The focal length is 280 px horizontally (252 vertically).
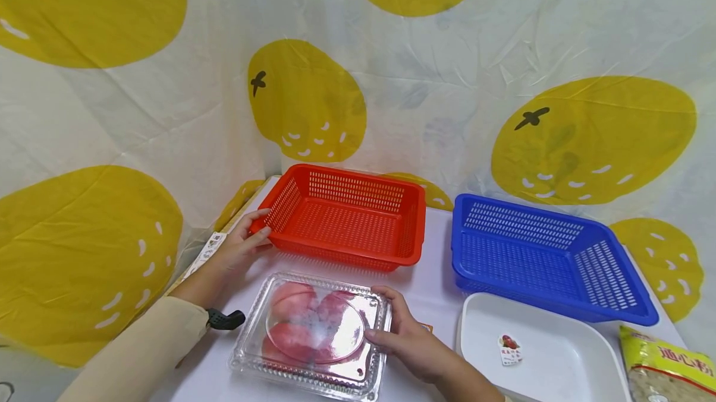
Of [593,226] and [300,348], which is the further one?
[593,226]

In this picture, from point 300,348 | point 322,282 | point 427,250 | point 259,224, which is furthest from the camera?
point 427,250

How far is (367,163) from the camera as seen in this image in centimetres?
73.3

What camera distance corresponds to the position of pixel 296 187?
72.8 centimetres

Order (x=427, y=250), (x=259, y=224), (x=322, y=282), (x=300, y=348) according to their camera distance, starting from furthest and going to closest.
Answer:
(x=427, y=250) > (x=259, y=224) > (x=322, y=282) > (x=300, y=348)

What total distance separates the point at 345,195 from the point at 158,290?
46.9cm

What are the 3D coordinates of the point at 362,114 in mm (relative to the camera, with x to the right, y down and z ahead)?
(11, -219, 633)

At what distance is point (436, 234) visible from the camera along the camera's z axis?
0.707 meters

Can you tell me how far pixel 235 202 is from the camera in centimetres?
70.3

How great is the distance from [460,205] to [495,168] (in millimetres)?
127

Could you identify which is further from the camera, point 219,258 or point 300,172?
point 300,172

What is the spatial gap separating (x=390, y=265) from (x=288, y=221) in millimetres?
281

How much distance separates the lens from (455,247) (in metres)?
0.552

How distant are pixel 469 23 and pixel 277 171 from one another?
623 millimetres

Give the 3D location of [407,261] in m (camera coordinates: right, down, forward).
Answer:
(0.093, 0.125, 0.518)

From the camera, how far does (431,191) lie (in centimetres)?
74.4

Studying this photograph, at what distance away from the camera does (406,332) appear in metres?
0.407

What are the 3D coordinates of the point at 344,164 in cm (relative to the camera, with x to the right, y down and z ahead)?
(-3.6, -10.9, 75.0)

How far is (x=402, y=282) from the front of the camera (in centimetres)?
59.9

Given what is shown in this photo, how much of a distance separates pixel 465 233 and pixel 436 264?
131 mm

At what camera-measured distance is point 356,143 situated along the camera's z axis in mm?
695

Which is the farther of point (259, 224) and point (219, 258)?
point (259, 224)

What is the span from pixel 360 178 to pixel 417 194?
155 millimetres
